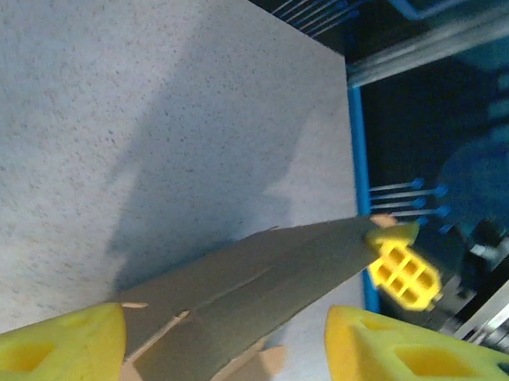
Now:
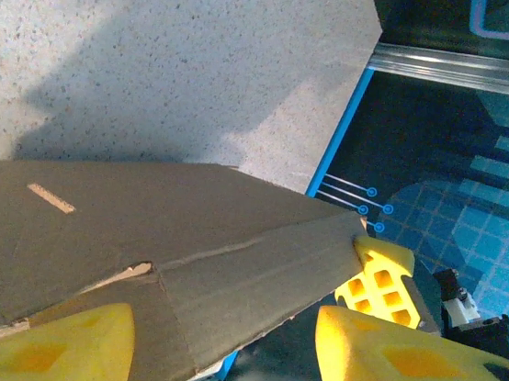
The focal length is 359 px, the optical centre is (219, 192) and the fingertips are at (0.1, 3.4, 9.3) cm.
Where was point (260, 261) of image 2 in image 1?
[271, 281]
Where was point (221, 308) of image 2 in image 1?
[241, 320]
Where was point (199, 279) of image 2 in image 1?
[222, 307]
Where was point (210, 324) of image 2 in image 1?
[235, 331]
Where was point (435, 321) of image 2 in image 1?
[451, 269]
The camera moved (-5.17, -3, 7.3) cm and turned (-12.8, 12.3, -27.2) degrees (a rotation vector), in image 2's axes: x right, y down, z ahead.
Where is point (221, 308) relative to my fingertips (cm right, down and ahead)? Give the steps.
In image 1: (241, 320)
Lens distortion: small
With the camera's turn undone = (241, 320) rotated by (12.8, -12.3, 27.2) degrees = (126, 218)
Parallax in x = 126 - 221 = -95 px
Pixels from centre = 126 - 219 = -93 px
Depth = (focal length · move right - pixels from centre · move ahead) / parallax = (359 · (-5.17) - (-93) · 7.3) / (-95) = (-1856.03 - (-678.9)) / (-95) = -1177.13 / (-95) = 12.4 cm
Right of the camera = (x - centre x) · depth / focal length = (221 - 219) · 12.4 / 359 = 0.1 cm
Down from the camera = (y - centre y) · depth / focal length = (308 - 192) · 12.4 / 359 = 4.0 cm
From the fingertips = (right, down, depth) - fingertips = (0.1, 4.0, 12.4) - (0.1, 3.4, 9.3) = (0.0, 0.6, 3.1) cm
If I closed now, would that point be between the fingertips? no
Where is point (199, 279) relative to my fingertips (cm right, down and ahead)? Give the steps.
In image 1: (222, 307)
Lens distortion: small
With the camera's turn undone = (222, 307) rotated by (12.8, -12.3, 27.2) degrees = (113, 199)
Parallax in x = 113 - 199 = -86 px
Pixels from centre = 113 - 219 = -106 px
Depth = (focal length · move right - pixels from centre · move ahead) / parallax = (359 · (-5.17) - (-106) · 7.3) / (-86) = (-1856.03 - (-773.8)) / (-86) = -1082.23 / (-86) = 12.6 cm
Right of the camera = (x - centre x) · depth / focal length = (199 - 219) · 12.6 / 359 = -0.7 cm
Down from the camera = (y - centre y) · depth / focal length = (279 - 192) · 12.6 / 359 = 3.1 cm
From the fingertips = (right, down, depth) - fingertips = (-0.7, 3.1, 12.6) - (0.1, 3.4, 9.3) = (-0.8, -0.3, 3.3) cm
If I closed now, would that point be between the fingertips? no
